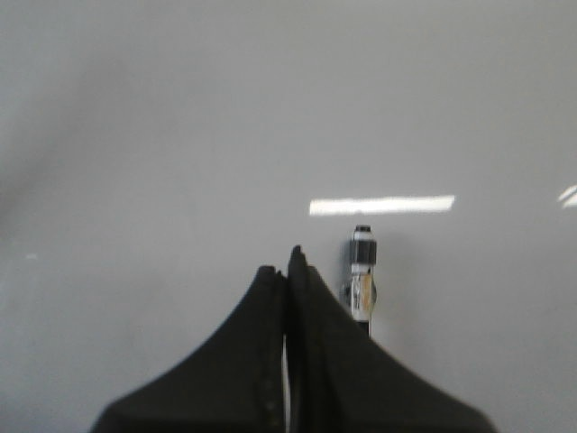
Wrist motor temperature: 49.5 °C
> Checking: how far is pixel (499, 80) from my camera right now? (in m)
~0.407 m
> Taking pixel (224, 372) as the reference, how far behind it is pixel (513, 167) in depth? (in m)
~0.331 m
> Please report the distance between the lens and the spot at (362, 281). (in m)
~0.364 m
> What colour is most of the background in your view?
Grey
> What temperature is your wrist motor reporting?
My wrist motor is reporting 49.5 °C.
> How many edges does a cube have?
Twelve edges
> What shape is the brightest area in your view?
It is a long, thin, roughly horizontal bar.
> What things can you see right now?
A dark gripper, a small black-and-silver object, a bright white strip, a plain surface
